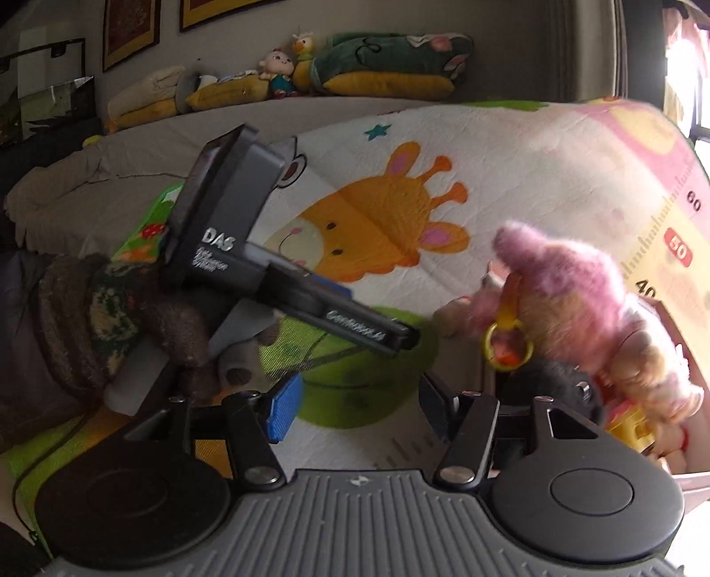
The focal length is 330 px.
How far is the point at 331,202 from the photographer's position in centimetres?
49.3

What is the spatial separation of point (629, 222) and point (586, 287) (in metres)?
0.287

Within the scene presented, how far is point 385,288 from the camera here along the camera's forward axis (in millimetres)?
364

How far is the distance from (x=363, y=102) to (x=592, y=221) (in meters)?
0.892

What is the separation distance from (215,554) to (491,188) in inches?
17.00

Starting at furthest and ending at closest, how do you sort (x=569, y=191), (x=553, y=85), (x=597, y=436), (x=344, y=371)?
(x=553, y=85)
(x=569, y=191)
(x=344, y=371)
(x=597, y=436)

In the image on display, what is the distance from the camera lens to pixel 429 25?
0.893 meters

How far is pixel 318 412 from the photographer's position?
0.747 feet

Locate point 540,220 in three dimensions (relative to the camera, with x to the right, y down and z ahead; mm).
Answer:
(222, -96, 355)

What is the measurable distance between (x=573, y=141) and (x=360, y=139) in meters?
0.332

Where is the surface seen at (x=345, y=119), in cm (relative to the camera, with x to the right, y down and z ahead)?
(-4.8, -61.2, 101.2)

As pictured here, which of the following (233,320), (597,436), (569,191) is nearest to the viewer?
(597,436)

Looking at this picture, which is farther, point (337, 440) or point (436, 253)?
point (436, 253)

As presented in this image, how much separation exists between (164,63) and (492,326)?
2.090 metres

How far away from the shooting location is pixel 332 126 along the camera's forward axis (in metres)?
0.565

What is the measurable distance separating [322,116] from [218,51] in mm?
807

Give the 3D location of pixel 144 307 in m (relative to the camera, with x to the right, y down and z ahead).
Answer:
(-0.115, 0.005, 0.151)

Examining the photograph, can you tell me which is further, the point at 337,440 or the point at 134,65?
the point at 134,65

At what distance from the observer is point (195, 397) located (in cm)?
17.9

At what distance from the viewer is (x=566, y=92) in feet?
1.820

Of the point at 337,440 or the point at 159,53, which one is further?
the point at 159,53

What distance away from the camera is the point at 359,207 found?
46.9 centimetres

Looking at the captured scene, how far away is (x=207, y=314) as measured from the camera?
180 mm
